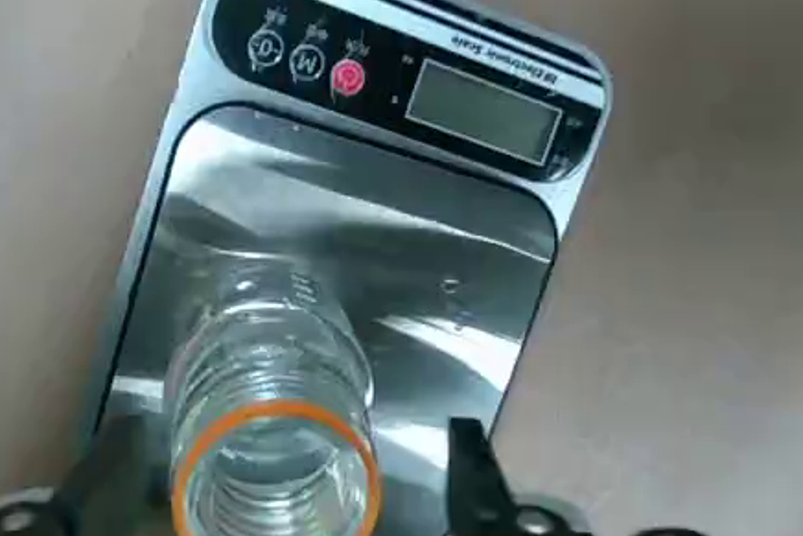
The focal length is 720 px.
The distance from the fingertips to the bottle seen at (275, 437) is 6mm.
